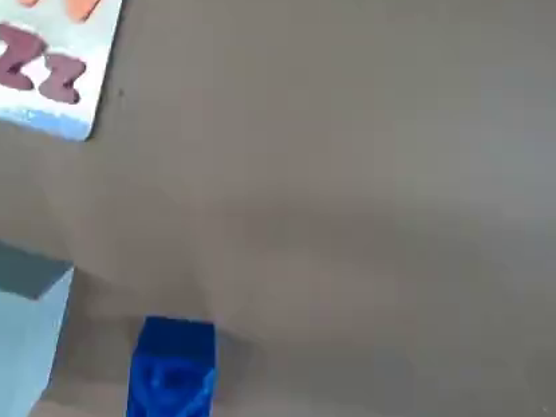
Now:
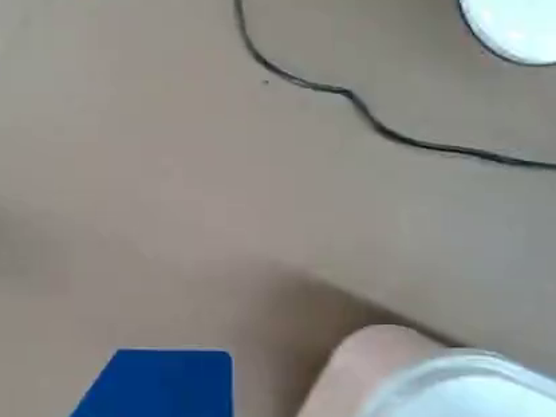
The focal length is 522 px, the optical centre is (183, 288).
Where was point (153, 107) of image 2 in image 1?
[492, 173]
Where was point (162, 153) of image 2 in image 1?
[509, 225]
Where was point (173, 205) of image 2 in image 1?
[527, 284]
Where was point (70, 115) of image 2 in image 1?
[387, 208]
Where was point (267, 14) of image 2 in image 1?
out of view
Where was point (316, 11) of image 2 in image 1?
out of view
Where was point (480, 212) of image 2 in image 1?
out of view
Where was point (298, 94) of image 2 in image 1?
out of view
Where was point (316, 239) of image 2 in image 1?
out of view
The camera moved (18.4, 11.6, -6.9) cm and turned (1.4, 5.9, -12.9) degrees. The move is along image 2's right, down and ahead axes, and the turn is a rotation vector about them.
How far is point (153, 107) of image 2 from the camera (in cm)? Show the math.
In image 1: (492, 173)
Lens distortion: small
Corrected for the turn = (492, 173) rotated by (-1.4, -5.9, 12.9) degrees = (438, 254)
Disparity in x = 438 - 153 = 285 px
Pixels from centre = 438 - 183 = 255 px
Depth = (focal length * move right - pixels from centre * move ahead) / disparity = (522 * 18.4 - 255 * (-6.9)) / 285 = (9604.8 - (-1759.5)) / 285 = 11364.3 / 285 = 39.9 cm
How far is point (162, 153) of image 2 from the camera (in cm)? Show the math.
In image 1: (509, 225)
Lens distortion: small
Corrected for the turn = (509, 225) rotated by (-1.4, -5.9, 12.9) degrees = (443, 305)
Disparity in x = 443 - 162 = 281 px
Pixels from centre = 443 - 183 = 260 px
Depth = (focal length * move right - pixels from centre * move ahead) / disparity = (522 * 18.4 - 260 * (-6.9)) / 281 = (9604.8 - (-1794)) / 281 = 11398.8 / 281 = 40.6 cm
